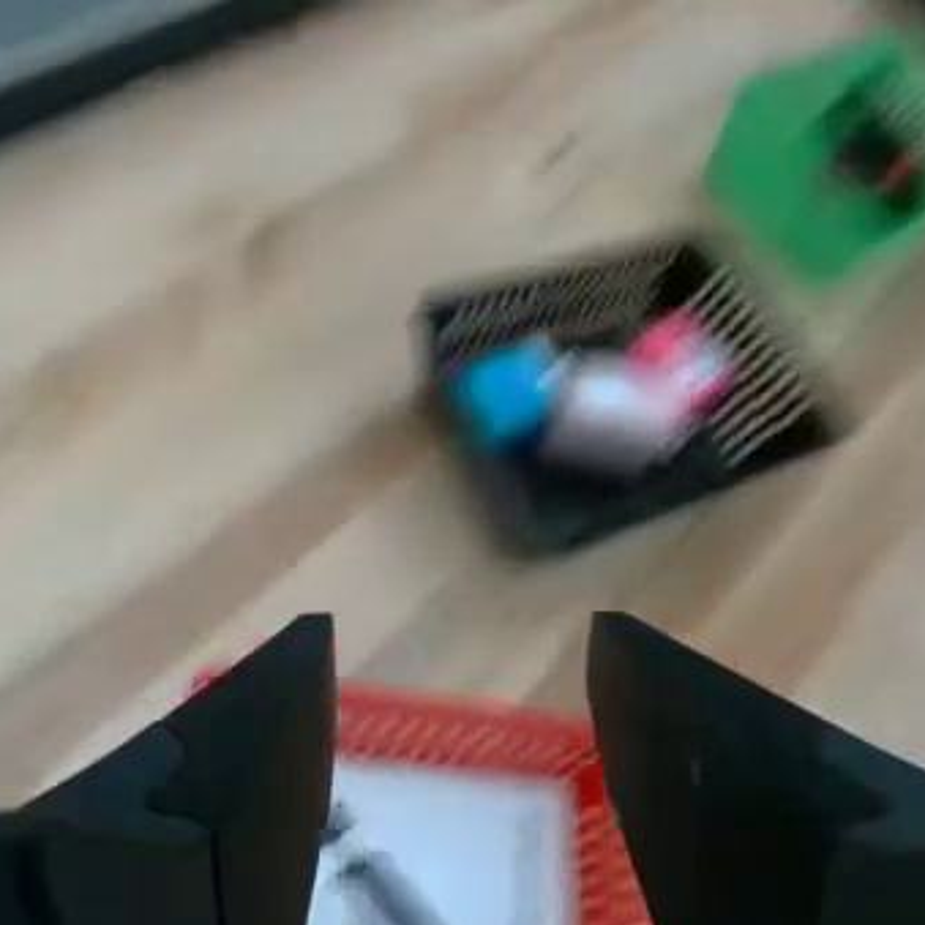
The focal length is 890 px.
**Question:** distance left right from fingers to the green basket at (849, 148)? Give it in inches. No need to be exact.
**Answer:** Right: 9 inches

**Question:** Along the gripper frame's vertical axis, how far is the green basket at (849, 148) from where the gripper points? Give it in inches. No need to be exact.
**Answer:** Up: 3 inches

